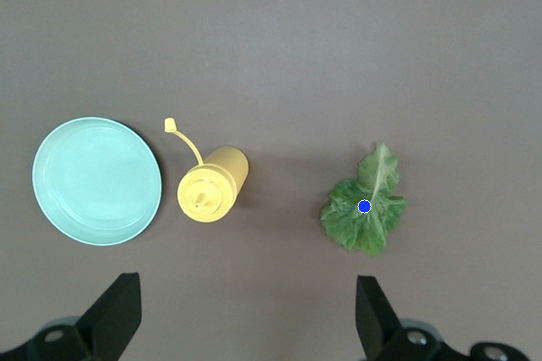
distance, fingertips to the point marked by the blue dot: 41 cm.
